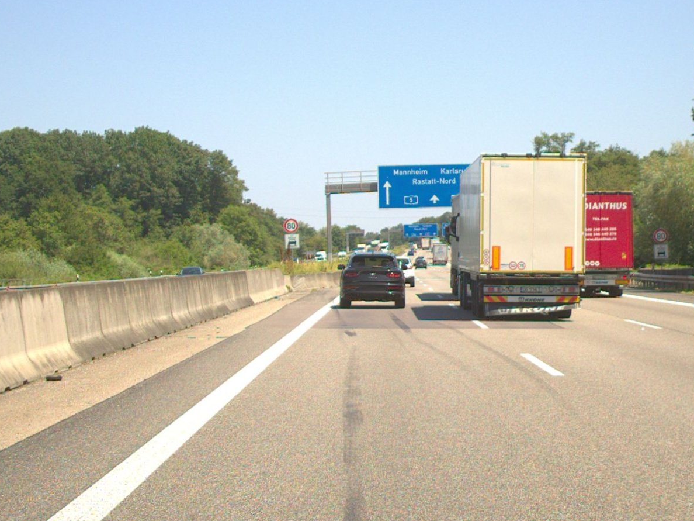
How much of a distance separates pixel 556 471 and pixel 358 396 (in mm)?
7368

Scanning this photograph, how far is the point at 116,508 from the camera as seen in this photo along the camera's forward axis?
12162 millimetres

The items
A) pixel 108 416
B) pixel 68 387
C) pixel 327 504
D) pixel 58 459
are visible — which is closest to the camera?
pixel 327 504

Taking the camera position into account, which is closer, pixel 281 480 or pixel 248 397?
pixel 281 480

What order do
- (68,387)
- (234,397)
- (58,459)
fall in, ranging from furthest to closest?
(68,387), (234,397), (58,459)

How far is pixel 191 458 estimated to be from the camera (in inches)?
595

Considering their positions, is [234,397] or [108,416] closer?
[108,416]

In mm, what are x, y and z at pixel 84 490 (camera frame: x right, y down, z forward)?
(-1697, 1481, 12988)

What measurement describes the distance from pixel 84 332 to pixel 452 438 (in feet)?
43.0

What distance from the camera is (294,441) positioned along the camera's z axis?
16.4 m

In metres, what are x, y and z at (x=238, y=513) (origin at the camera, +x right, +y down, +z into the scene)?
(-0.65, 1.49, 11.90)

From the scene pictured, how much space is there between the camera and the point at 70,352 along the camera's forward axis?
1071 inches

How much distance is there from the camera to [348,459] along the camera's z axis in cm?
1509

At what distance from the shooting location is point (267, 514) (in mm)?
11799

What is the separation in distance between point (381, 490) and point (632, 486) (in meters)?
1.68

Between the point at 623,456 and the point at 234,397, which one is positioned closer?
the point at 623,456

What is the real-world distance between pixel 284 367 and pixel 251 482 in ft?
45.4

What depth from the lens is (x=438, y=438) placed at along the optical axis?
16908 millimetres

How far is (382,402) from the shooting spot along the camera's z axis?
69.4 feet

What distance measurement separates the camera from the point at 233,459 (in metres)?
15.1

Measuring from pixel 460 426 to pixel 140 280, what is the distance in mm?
18521

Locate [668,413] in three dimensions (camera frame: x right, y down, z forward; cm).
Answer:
(314, 148, 1951)

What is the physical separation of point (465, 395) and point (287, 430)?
15.4 ft
